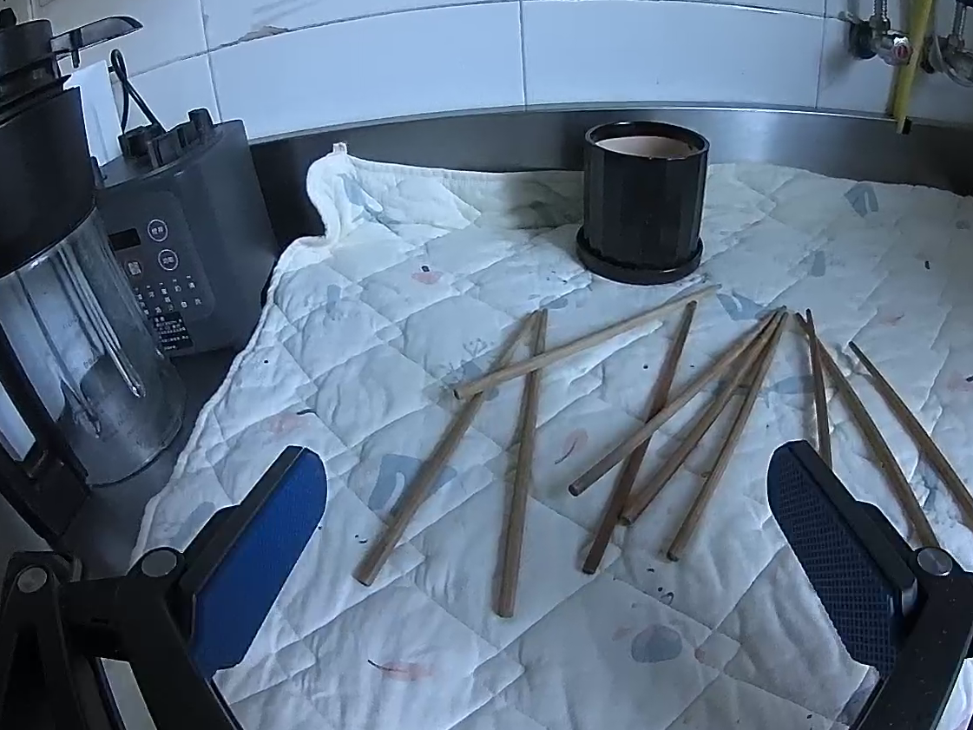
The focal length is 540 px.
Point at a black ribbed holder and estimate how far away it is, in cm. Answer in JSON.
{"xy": [644, 201], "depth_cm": 40.7}
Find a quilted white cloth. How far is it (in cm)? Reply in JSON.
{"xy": [543, 686], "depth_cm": 18.2}
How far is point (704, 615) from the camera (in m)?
0.205
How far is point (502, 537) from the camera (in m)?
0.248
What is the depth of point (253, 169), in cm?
43.0
